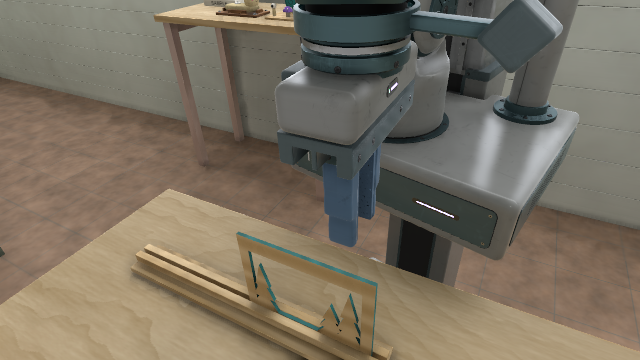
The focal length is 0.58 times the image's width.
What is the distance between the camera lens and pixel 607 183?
1642 millimetres

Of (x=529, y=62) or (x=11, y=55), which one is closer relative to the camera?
(x=529, y=62)

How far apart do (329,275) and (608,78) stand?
163.5 centimetres

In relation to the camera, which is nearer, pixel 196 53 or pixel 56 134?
pixel 196 53

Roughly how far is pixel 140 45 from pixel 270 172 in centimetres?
137.5

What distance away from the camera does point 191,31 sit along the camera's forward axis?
2.323 m

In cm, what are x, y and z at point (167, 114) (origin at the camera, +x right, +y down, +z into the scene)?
(-115.9, -49.8, 285.9)

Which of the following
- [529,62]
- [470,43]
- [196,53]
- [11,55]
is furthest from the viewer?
[11,55]

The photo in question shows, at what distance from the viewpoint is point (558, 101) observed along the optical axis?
156.9 centimetres

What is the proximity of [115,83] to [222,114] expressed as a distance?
1.076 m

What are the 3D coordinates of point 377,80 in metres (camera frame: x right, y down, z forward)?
(0.031, -0.053, 0.200)

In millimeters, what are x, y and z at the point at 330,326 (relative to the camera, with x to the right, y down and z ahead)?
(11, 150, 384)

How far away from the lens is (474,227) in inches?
17.37

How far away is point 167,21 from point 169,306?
5.493 ft

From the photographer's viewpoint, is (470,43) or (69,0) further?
(69,0)

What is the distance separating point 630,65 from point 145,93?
2.885 meters

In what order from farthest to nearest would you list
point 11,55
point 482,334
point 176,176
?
1. point 11,55
2. point 176,176
3. point 482,334

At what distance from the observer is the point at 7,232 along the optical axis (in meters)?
1.817

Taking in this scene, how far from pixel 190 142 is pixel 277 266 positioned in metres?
2.204

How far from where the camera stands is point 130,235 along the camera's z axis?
0.567m

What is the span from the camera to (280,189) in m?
2.034

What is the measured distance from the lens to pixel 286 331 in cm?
41.3

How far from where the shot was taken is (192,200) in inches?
25.00
